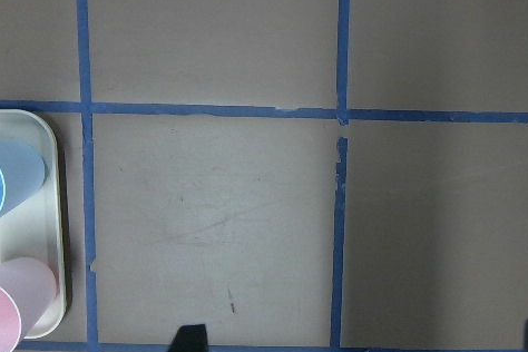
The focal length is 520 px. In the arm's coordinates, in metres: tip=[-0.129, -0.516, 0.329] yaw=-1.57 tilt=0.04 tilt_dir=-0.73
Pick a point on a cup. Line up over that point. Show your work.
Cup: pixel (3, 170)
Spot straight below the gripper: (330, 177)
Offset right in the picture: about -0.261 m
Offset up in the picture: about 0.025 m
Picture right, in the arm's axes = (cos(yaw), sin(yaw)) = (cos(-1.57), sin(-1.57)) = (0.001, -1.000)
Picture up, in the arm's axes = (-sin(yaw), cos(yaw)) = (1.000, 0.001)
Move = offset right * picture right + offset up * picture up = -0.261 * (0.001, -1.000) + 0.025 * (1.000, 0.001) = (0.025, 0.261) m
New position = tip + move = (-0.129, -0.516) + (0.025, 0.261) = (-0.104, -0.255) m
Distance to move = sqrt(0.025^2 + 0.261^2) = 0.262 m
Lined up already (within 0.02 m)? 0.262 >= 0.02, so no
